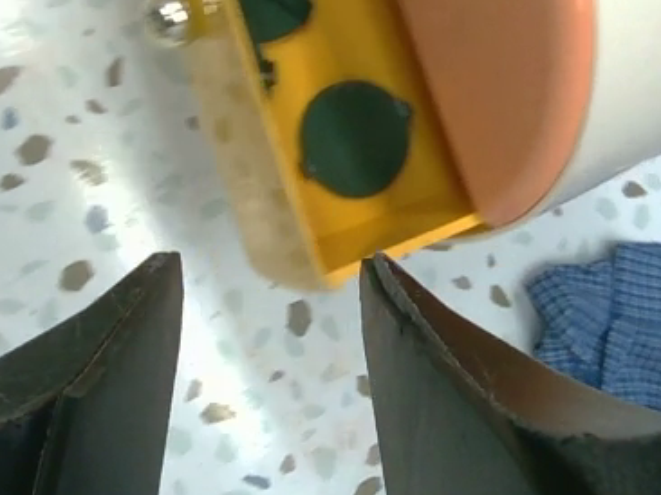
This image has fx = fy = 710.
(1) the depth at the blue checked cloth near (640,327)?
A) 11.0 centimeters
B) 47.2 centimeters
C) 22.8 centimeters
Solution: B)
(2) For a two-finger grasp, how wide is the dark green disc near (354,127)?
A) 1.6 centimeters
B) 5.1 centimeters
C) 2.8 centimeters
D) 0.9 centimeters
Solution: B)
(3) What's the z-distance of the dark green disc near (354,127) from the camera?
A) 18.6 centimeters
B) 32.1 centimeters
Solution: B)
